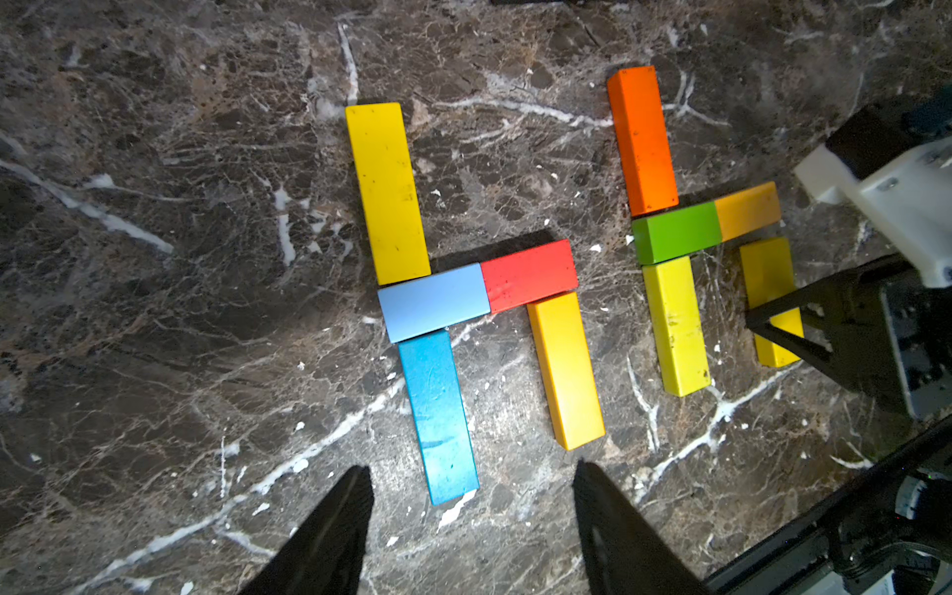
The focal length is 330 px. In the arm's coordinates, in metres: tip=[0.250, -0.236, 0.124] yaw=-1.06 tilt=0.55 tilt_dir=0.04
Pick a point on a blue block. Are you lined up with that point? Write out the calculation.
Blue block: pixel (428, 362)
Where the gripper would land: (421, 388)
Error right in the picture ≈ 0.003 m
Error up in the picture ≈ 0.013 m
Picture right, in the arm's axes = (cos(yaw), sin(yaw)) = (cos(-1.06), sin(-1.06)) = (0.489, -0.872)
Picture up, in the arm's axes = (-sin(yaw), cos(yaw)) = (0.872, 0.489)
Move = error right * picture right + error up * picture up = 0.003 * (0.489, -0.872) + 0.013 * (0.872, 0.489) = (0.013, 0.004) m
Goal = tip + move = (0.250, -0.236) + (0.013, 0.004) = (0.263, -0.232) m
Length of the move = sqrt(0.013^2 + 0.004^2) = 0.014 m
Lined up (within 0.02 m)? 0.014 < 0.02, so yes
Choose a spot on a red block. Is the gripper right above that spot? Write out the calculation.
Red block: pixel (533, 273)
Where the gripper would land: (421, 388)
Error right in the picture ≈ 0.067 m
Error up in the picture ≈ 0.061 m
Picture right, in the arm's axes = (cos(yaw), sin(yaw)) = (cos(-1.06), sin(-1.06)) = (0.489, -0.872)
Picture up, in the arm's axes = (-sin(yaw), cos(yaw)) = (0.872, 0.489)
Move = error right * picture right + error up * picture up = 0.067 * (0.489, -0.872) + 0.061 * (0.872, 0.489) = (0.086, -0.029) m
Goal = tip + move = (0.250, -0.236) + (0.086, -0.029) = (0.336, -0.265) m
Length of the move = sqrt(0.086^2 + (-0.029)^2) = 0.091 m
Lined up (within 0.02 m)? 0.091 >= 0.02, so no
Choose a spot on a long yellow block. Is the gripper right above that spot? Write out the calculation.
Long yellow block: pixel (560, 343)
Where the gripper would land: (421, 388)
Error right in the picture ≈ 0.086 m
Error up in the picture ≈ 0.021 m
Picture right, in the arm's axes = (cos(yaw), sin(yaw)) = (cos(-1.06), sin(-1.06)) = (0.489, -0.872)
Picture up, in the arm's axes = (-sin(yaw), cos(yaw)) = (0.872, 0.489)
Move = error right * picture right + error up * picture up = 0.086 * (0.489, -0.872) + 0.021 * (0.872, 0.489) = (0.060, -0.065) m
Goal = tip + move = (0.250, -0.236) + (0.060, -0.065) = (0.310, -0.301) m
Length of the move = sqrt(0.060^2 + (-0.065)^2) = 0.088 m
Lined up (within 0.02 m)? 0.088 >= 0.02, so no
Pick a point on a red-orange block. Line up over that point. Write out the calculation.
Red-orange block: pixel (639, 129)
Where the gripper would land: (421, 388)
Error right in the picture ≈ 0.144 m
Error up in the picture ≈ 0.152 m
Picture right, in the arm's axes = (cos(yaw), sin(yaw)) = (cos(-1.06), sin(-1.06)) = (0.489, -0.872)
Picture up, in the arm's axes = (-sin(yaw), cos(yaw)) = (0.872, 0.489)
Move = error right * picture right + error up * picture up = 0.144 * (0.489, -0.872) + 0.152 * (0.872, 0.489) = (0.203, -0.051) m
Goal = tip + move = (0.250, -0.236) + (0.203, -0.051) = (0.453, -0.287) m
Length of the move = sqrt(0.203^2 + (-0.051)^2) = 0.209 m
Lined up before moving (within 0.02 m)? 0.209 >= 0.02, so no
